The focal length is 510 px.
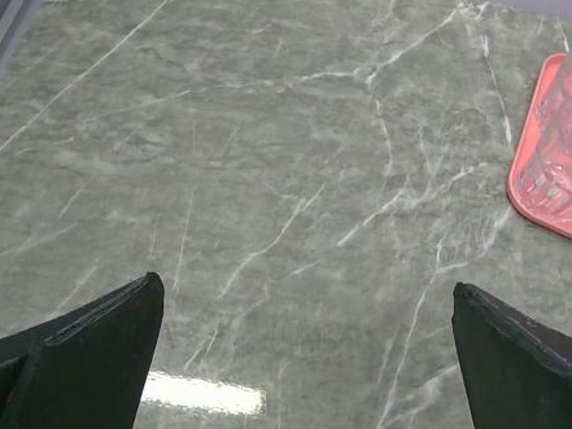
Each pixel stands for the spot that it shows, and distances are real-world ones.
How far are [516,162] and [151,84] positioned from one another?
1.126ft

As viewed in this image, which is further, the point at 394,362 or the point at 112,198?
the point at 112,198

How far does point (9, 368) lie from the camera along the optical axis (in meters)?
0.08

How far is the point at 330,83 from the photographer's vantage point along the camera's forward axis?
0.49 m

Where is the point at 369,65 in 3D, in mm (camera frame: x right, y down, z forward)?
(83, -148, 505)

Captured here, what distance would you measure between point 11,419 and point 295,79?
43.8 cm

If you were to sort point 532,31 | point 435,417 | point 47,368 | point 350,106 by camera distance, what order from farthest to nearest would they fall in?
point 532,31 > point 350,106 > point 435,417 > point 47,368

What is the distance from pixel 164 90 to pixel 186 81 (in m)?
0.02

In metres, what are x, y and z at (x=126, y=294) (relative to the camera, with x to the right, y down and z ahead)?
(-0.040, 0.020, 0.130)

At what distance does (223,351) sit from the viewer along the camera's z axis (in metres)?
0.36

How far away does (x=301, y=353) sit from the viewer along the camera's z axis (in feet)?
1.21

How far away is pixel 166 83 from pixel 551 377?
44.4 centimetres

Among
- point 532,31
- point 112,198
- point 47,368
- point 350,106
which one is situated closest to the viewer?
point 47,368

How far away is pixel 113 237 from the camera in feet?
1.31

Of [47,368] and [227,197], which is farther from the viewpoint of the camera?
[227,197]

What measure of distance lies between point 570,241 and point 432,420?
20.8 centimetres

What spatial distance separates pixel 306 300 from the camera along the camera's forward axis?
387 mm

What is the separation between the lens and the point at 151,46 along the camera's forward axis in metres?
0.49

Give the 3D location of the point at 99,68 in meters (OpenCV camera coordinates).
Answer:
(-0.167, -0.131, 0.473)

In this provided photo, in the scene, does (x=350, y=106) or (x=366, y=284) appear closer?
(x=366, y=284)

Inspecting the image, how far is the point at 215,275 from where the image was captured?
0.39 meters

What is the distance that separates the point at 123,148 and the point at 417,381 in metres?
0.30

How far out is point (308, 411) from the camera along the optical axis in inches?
13.72
